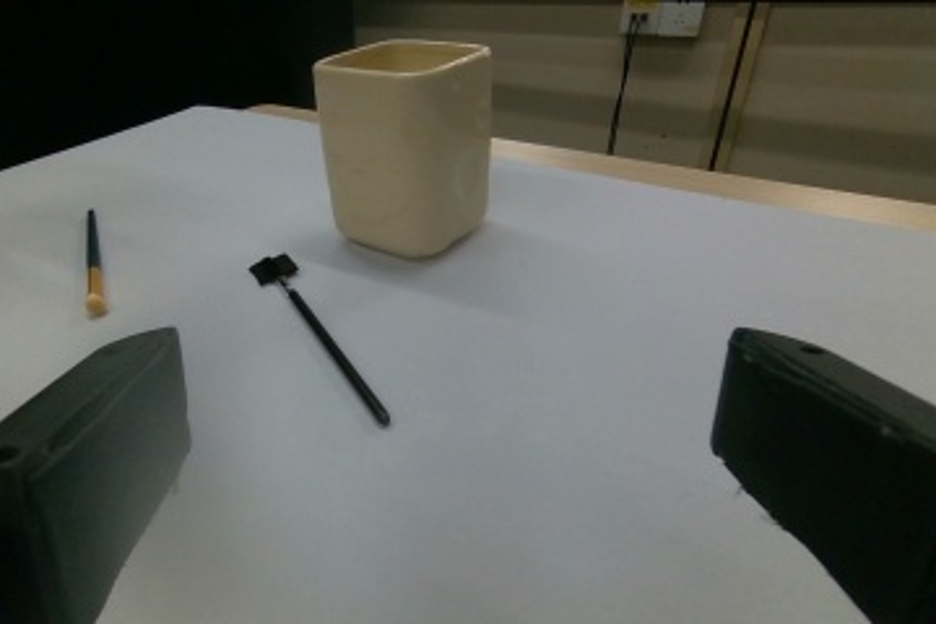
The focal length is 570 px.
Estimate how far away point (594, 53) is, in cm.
138.9
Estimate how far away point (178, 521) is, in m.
0.203
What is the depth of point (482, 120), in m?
0.325
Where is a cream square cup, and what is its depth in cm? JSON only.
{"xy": [401, 89], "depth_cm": 28.2}
